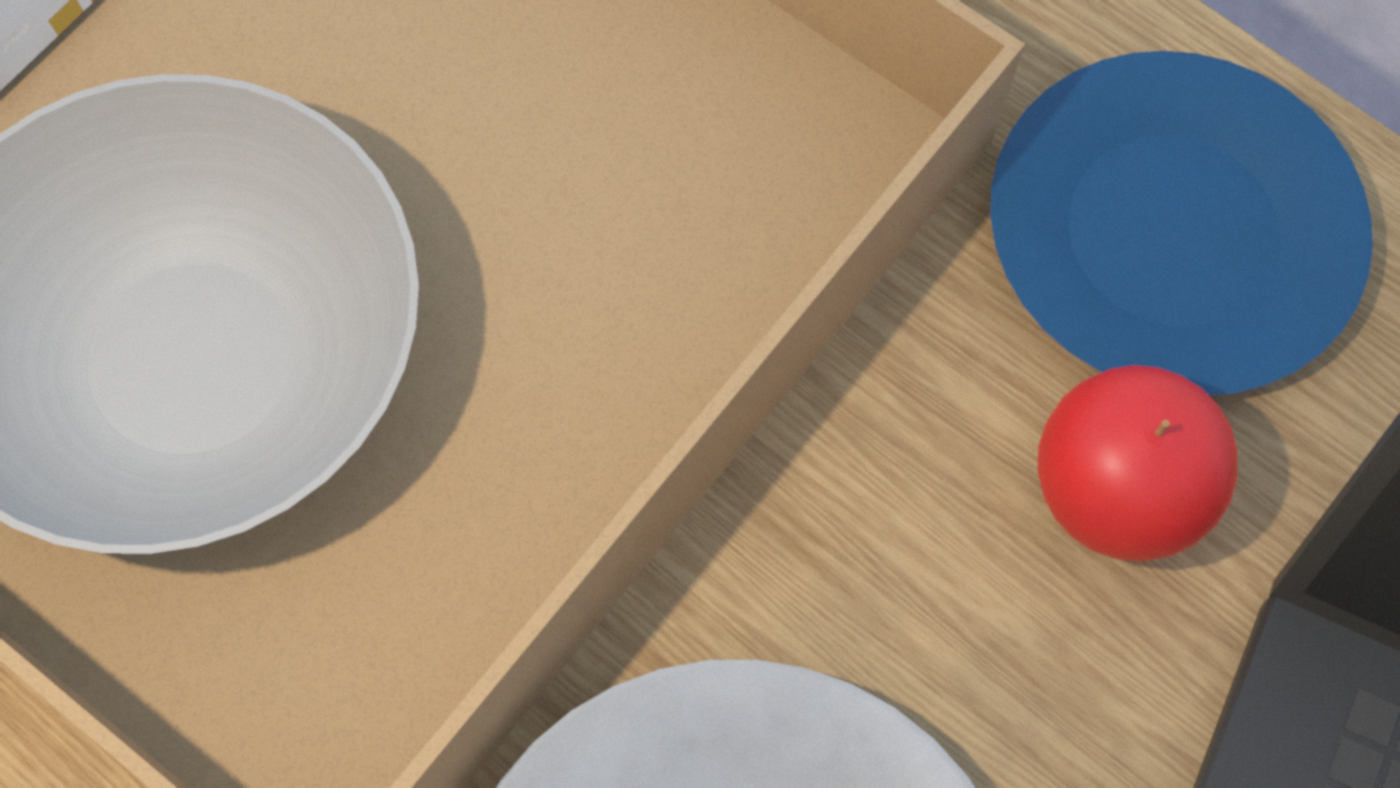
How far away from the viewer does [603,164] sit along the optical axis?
759mm

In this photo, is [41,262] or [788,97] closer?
[41,262]

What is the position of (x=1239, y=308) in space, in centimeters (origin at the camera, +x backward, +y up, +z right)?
(-74.0, 3.4, 21.3)

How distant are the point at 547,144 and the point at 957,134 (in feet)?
0.561

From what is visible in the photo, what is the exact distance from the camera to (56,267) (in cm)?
72.3

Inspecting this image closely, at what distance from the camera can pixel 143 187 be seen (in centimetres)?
73.0

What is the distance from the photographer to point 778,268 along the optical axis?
744 mm

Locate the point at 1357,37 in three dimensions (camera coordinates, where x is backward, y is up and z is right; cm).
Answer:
(-109.6, 20.9, 38.5)

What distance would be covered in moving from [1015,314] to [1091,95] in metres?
0.099

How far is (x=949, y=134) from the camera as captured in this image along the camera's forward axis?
0.685 m

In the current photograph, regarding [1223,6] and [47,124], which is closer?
[47,124]

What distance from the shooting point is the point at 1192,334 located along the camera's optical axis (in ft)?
2.405

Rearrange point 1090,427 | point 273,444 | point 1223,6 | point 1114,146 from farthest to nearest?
point 1223,6 > point 1114,146 > point 273,444 > point 1090,427

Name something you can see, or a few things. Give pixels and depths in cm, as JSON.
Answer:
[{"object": "plate", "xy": [1181, 220], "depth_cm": 75.3}]

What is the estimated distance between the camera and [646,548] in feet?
2.241

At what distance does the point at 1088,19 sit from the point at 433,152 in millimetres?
280

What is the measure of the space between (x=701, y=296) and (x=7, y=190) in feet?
0.874

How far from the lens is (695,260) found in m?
0.745
